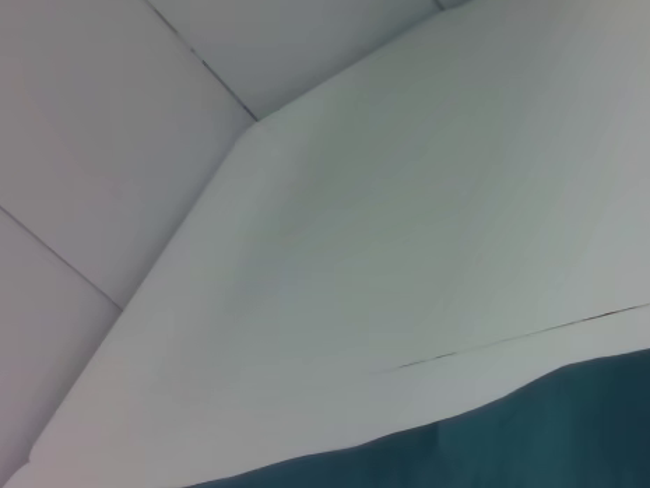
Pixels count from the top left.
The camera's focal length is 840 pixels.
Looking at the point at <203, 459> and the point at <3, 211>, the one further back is the point at <3, 211>.
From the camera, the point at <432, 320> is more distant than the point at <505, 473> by 15 centimeters.
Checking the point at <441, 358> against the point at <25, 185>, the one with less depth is the point at <441, 358>.
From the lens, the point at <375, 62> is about 109 centimeters away.
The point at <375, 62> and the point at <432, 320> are 60 centimeters apart.
